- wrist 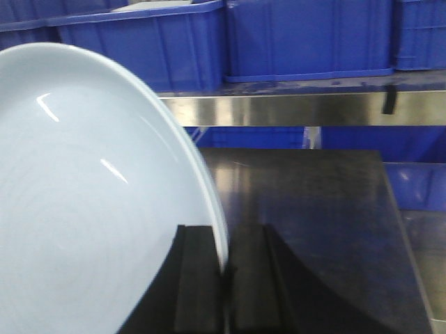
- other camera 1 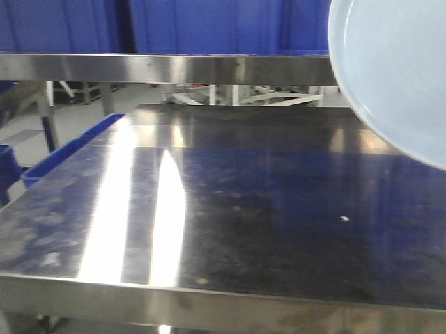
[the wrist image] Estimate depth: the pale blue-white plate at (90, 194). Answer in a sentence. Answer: Along the camera's viewing axis, the pale blue-white plate at (90, 194) is 16.6 centimetres out.
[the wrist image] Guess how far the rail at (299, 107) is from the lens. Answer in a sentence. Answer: The picture puts the rail at (299, 107) at a depth of 60.7 centimetres.
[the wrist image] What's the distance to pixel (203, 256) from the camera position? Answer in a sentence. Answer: Relative to the camera, pixel (203, 256) sits at a depth of 9.9 centimetres.
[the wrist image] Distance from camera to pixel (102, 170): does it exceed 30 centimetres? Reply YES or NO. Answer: NO
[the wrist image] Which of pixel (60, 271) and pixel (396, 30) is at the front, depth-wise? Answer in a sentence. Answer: Of the two, pixel (60, 271) and pixel (396, 30), the one nearest the camera is pixel (60, 271).
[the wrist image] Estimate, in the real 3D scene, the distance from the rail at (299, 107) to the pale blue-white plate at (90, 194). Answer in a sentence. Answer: In the real scene, the rail at (299, 107) and the pale blue-white plate at (90, 194) are separated by 49.3 centimetres, point to point.
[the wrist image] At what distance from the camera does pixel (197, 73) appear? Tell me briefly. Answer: Measured from the camera, pixel (197, 73) is 70.5 centimetres away.
